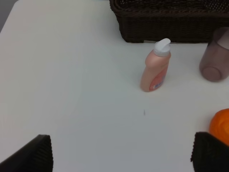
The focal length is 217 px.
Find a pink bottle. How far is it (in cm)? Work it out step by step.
Pixel: (155, 67)
Edges: (144, 62), (167, 67)
Apparent size = √((167 - 144)² + (67 - 62)²) = 24 px
Actual size ≈ 4.8 cm
Distance = focal length × actual size / apparent size = 217 × 4.8 / 24 = 43.4 cm
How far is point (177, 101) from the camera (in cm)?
45.0
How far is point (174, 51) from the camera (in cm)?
54.6
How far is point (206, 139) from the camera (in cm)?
10.4
